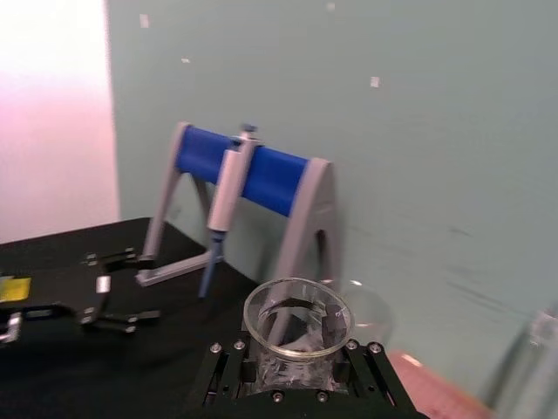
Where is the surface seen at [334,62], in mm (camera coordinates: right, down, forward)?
(73, -187, 433)

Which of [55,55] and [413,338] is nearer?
[413,338]

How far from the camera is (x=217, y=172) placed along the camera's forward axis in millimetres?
479

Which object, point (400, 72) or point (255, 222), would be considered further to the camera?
point (255, 222)

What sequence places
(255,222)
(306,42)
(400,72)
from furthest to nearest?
(255,222)
(306,42)
(400,72)

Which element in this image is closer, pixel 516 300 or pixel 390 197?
pixel 516 300

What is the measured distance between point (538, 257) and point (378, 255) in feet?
0.550

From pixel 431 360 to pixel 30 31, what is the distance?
104.2cm

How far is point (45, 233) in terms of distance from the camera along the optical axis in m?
0.967

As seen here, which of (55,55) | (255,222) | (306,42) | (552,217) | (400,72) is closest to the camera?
(552,217)

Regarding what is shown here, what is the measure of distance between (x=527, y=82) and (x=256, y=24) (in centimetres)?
37.4

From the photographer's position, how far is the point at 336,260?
44.8cm

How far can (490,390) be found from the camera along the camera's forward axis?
0.364m

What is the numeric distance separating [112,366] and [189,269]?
0.783 ft

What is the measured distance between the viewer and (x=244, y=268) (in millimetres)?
651

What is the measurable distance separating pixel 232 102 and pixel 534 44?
427mm

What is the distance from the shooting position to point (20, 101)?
82.7cm

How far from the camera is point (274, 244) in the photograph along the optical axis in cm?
58.1

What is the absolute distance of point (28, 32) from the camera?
2.607 feet

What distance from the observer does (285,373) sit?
0.136 meters

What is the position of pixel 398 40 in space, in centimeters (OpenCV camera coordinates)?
(13.3, -18.4, 37.1)

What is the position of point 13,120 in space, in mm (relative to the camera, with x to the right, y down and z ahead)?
(-644, -217, 831)

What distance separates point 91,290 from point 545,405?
46.4 cm
